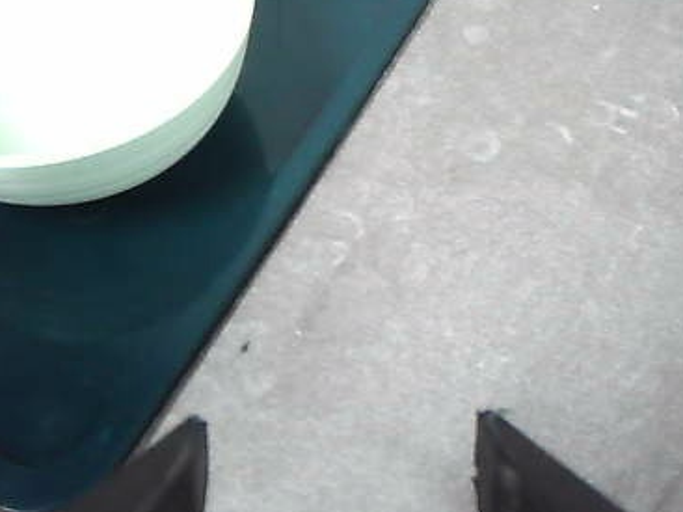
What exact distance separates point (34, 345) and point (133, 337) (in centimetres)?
3.1

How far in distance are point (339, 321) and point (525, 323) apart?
61 mm

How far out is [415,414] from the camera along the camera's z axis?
0.858ft

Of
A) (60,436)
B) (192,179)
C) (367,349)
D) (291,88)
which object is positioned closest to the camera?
(60,436)

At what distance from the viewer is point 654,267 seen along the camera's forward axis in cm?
28.9

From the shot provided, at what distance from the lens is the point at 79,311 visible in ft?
0.892

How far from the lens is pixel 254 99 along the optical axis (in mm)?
318

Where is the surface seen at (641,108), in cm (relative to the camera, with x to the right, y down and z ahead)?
(11.5, -5.7, 32.3)

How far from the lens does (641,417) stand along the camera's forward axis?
26.2cm

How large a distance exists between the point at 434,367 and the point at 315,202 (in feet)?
0.242

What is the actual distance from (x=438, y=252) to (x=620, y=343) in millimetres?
66

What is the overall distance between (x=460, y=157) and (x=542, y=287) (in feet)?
0.193

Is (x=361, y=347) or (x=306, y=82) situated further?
(x=306, y=82)

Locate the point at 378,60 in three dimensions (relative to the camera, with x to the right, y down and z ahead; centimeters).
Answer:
(1.4, -7.6, 32.4)

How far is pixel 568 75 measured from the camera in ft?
1.086

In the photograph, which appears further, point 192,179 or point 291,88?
point 291,88

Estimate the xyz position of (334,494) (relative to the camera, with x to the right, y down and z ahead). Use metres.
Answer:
(-0.002, 0.070, 0.249)

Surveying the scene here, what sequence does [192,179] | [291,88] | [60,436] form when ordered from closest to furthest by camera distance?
[60,436]
[192,179]
[291,88]

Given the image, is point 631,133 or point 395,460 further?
point 631,133

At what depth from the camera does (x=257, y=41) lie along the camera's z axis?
0.333 metres

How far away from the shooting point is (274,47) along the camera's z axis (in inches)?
13.04

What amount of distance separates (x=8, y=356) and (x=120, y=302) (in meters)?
0.037

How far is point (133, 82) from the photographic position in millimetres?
309
